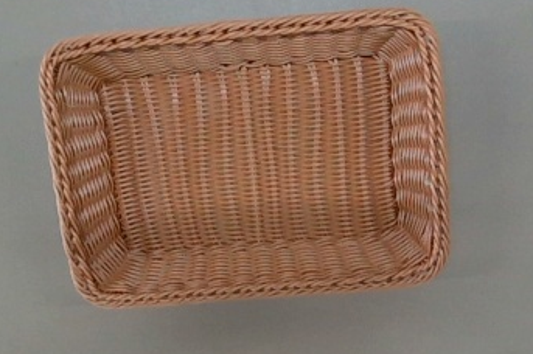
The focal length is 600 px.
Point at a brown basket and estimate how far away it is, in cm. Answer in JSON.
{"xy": [244, 159], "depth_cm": 58.1}
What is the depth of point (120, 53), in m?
0.521
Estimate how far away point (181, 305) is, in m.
0.607
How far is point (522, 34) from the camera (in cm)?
55.5
